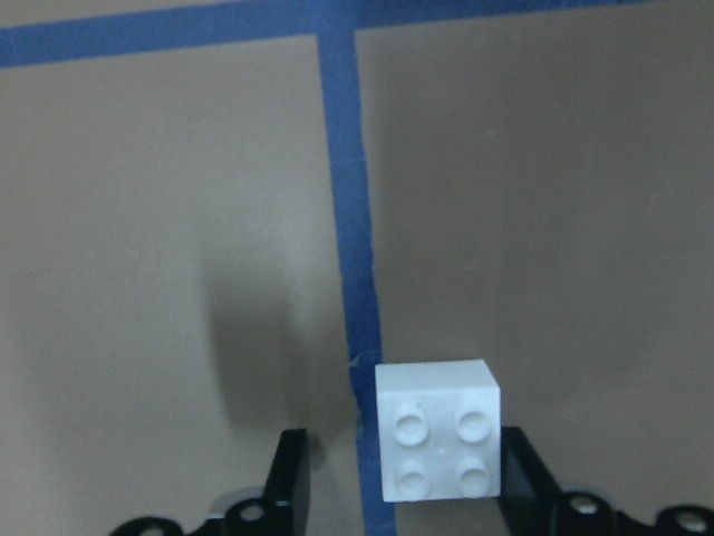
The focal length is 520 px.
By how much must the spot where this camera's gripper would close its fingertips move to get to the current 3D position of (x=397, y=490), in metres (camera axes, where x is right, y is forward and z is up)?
(-0.002, -0.022, -0.002)

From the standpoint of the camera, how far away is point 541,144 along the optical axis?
0.141 metres

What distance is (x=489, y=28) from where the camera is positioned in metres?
0.135

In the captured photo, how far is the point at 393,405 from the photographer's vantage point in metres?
0.136

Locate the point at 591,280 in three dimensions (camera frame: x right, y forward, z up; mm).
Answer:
(67, 149, -3)

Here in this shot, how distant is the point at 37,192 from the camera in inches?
5.78

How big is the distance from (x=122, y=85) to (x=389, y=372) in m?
0.108

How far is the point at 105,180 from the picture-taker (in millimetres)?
146

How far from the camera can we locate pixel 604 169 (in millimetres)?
142

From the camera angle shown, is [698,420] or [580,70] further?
[698,420]

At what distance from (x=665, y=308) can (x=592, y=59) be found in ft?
0.241

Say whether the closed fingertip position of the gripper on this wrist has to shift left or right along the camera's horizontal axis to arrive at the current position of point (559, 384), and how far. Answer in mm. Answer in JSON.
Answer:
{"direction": "right", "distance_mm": 48}

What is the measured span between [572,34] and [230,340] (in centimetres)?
12.7

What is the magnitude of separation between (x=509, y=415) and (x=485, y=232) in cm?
5.7

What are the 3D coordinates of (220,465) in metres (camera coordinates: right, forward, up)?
(-0.044, 0.164, -0.062)

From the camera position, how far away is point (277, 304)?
0.500 feet

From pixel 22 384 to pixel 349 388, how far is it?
10.1 centimetres

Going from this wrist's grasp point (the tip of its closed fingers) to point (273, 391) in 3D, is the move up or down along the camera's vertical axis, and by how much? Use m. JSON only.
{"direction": "up", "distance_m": 0.020}

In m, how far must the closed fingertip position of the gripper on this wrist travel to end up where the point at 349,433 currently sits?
0.017

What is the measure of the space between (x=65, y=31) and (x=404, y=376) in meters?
0.131

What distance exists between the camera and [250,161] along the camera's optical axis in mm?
144

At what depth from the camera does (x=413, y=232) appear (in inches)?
5.79

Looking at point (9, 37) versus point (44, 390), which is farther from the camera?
point (44, 390)

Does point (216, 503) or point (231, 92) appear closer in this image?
point (231, 92)

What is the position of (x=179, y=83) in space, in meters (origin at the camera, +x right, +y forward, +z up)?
(-0.049, 0.140, 0.051)
